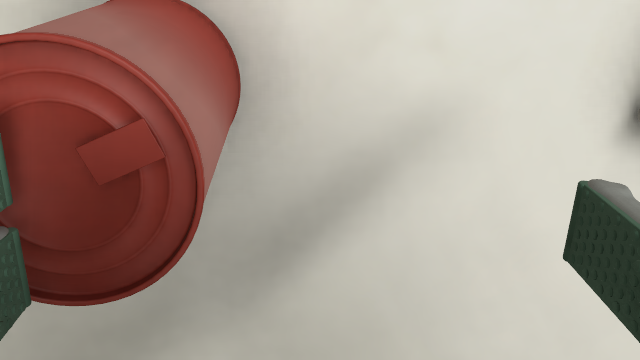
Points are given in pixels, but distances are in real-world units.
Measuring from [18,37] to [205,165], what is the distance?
0.066m

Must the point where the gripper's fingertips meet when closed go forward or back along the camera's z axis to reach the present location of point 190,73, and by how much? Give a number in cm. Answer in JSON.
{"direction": "forward", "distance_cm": 3.8}

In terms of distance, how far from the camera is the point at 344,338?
0.380m

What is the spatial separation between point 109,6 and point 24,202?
3.73 inches

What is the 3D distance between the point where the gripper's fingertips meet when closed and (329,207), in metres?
0.170

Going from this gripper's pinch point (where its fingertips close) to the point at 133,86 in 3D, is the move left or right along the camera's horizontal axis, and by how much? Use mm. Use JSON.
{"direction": "left", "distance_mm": 50}

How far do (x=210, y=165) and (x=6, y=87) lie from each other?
67mm

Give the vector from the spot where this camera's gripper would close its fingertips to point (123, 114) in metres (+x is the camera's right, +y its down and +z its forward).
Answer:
(-0.054, -0.031, 0.005)

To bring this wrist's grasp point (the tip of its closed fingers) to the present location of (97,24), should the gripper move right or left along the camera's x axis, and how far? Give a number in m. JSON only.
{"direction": "left", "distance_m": 0.068}

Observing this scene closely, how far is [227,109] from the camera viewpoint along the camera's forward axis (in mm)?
259

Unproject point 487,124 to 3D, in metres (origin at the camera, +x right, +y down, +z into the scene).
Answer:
(0.094, -0.031, 0.329)

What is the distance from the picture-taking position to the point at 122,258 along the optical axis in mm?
198

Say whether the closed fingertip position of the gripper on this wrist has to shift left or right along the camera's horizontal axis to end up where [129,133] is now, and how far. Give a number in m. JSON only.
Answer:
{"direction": "left", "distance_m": 0.052}

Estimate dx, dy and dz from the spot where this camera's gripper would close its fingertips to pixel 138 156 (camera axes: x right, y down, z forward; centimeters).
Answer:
(-5.0, -1.8, 0.8)

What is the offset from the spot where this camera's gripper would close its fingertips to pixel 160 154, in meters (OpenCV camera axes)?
(-0.043, -0.019, 0.008)

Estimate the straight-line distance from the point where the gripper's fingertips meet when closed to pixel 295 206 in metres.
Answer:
0.168

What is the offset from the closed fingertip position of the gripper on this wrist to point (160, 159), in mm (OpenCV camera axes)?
(-44, -18, 8)

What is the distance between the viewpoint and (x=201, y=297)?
36.4 centimetres

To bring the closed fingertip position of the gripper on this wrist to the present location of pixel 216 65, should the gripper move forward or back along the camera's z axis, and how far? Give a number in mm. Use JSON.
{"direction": "forward", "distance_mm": 82}

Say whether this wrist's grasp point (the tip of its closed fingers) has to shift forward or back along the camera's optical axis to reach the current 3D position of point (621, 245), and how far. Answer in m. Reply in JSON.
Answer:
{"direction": "back", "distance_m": 0.024}
